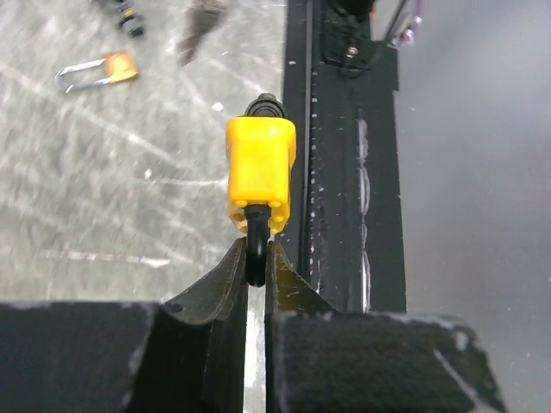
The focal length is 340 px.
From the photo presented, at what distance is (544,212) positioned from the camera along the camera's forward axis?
0.480m

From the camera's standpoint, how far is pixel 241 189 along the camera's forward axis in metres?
0.122

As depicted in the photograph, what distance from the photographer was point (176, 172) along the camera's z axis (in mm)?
341

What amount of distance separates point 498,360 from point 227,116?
42.9cm

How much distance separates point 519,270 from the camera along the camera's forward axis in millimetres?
443

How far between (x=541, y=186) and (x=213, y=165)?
47.8cm

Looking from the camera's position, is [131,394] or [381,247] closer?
[131,394]

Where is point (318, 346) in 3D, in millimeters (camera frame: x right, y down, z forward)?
(4, 13, 32)

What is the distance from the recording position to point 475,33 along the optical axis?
522mm

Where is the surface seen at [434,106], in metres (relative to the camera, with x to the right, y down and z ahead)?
(0.220, -0.141, 0.460)

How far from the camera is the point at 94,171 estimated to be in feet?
1.043

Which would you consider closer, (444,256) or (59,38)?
(59,38)

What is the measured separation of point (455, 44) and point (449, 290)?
0.365 m

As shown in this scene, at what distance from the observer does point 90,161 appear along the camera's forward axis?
319mm

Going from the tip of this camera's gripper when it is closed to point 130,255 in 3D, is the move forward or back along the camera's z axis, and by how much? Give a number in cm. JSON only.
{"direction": "forward", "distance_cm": 16.2}

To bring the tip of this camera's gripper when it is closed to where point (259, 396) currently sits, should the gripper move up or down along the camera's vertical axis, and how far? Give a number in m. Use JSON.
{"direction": "down", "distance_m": 0.024}

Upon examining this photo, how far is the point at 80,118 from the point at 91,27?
0.104 m

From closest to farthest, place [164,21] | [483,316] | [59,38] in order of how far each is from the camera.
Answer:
1. [59,38]
2. [164,21]
3. [483,316]

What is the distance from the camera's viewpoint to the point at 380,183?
0.405 meters

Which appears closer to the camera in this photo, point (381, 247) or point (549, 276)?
point (381, 247)

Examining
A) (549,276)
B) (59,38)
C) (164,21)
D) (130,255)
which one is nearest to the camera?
(130,255)

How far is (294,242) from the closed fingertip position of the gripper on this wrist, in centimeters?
21.8

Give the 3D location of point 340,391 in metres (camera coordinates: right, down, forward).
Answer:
(0.006, 0.016, 0.030)

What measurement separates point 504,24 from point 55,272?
28.45 inches

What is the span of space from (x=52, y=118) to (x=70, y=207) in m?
0.089

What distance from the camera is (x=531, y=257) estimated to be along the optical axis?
1.490ft

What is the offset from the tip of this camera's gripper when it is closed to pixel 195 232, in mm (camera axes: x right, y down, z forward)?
(-72, 6, 184)
